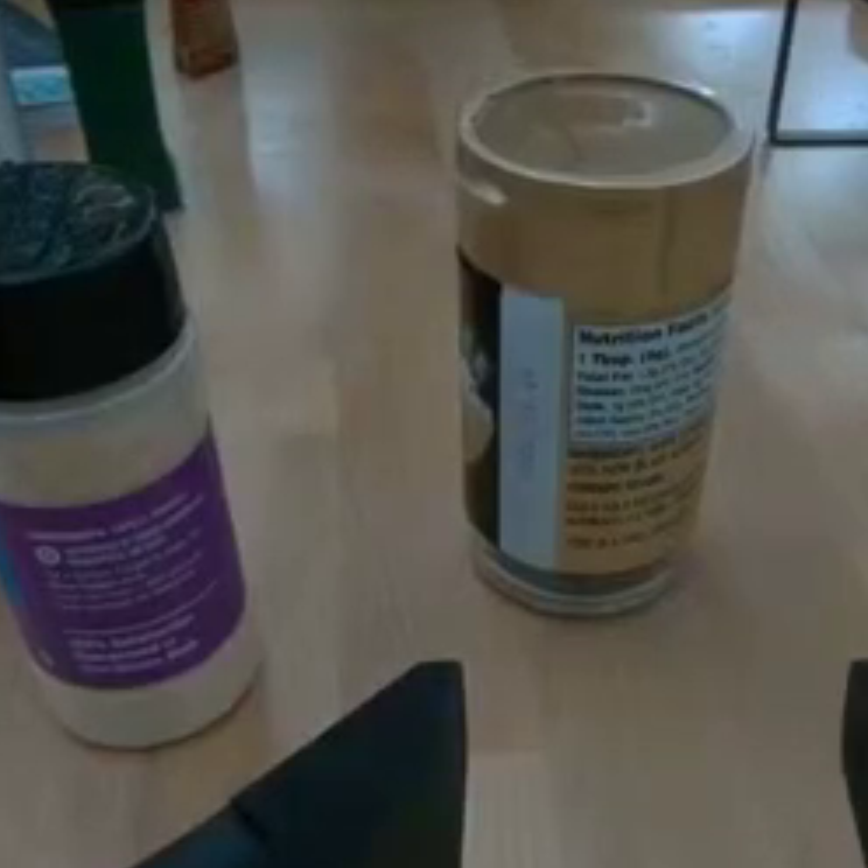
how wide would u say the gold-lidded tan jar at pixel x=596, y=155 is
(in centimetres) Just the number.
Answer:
5.5
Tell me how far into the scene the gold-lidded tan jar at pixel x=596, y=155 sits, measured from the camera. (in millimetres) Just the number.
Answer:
224
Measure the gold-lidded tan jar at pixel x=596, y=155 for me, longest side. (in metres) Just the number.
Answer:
0.121
